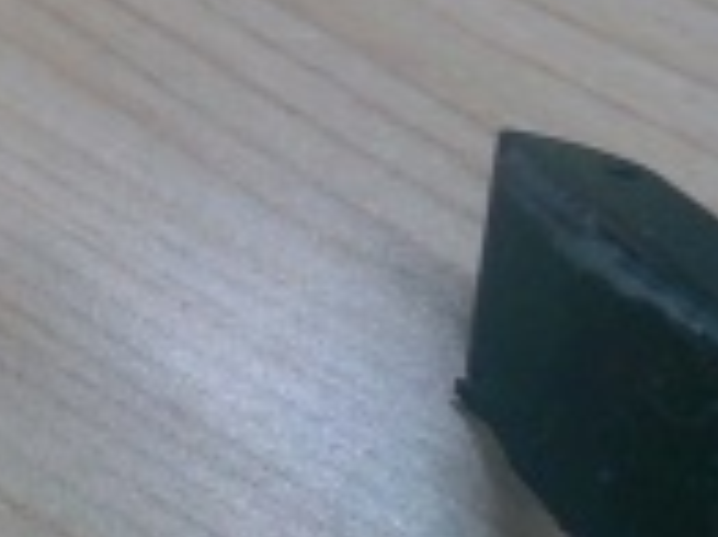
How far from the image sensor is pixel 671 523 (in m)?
0.08

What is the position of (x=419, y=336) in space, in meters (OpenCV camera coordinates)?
(0.005, 0.006, 0.116)

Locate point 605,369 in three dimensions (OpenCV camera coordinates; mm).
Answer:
(15, 6, 83)

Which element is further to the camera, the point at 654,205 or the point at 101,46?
the point at 101,46

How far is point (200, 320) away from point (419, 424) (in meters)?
0.02

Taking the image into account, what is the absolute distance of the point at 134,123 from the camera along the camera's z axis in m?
0.12

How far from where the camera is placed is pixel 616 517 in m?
0.08

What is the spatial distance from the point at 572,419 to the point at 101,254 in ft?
0.17

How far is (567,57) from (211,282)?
0.146ft

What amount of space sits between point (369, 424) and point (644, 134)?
4.1cm

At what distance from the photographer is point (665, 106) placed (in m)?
0.13

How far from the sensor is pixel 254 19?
0.430ft

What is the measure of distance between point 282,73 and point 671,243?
5.8 cm

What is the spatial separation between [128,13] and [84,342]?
0.04m

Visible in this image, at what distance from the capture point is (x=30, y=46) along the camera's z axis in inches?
5.04

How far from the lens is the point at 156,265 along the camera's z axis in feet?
0.38

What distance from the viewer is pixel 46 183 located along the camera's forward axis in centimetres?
12.0

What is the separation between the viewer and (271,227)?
120 millimetres

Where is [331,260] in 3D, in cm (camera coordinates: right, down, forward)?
(-0.3, -0.1, 11.9)

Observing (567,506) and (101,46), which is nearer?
(567,506)
